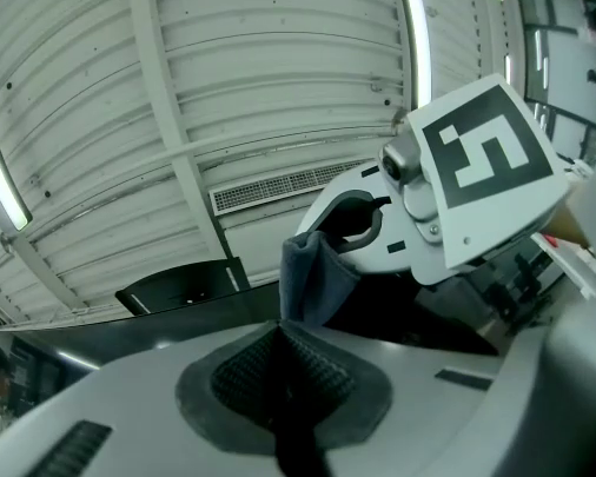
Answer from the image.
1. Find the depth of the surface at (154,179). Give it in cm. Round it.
98 cm
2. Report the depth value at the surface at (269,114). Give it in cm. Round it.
106 cm
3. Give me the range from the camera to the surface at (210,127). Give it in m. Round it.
0.96 m
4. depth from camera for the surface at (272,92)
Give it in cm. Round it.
97 cm
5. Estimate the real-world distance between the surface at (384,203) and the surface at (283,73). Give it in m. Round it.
1.33 m
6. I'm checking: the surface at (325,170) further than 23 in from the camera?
Yes
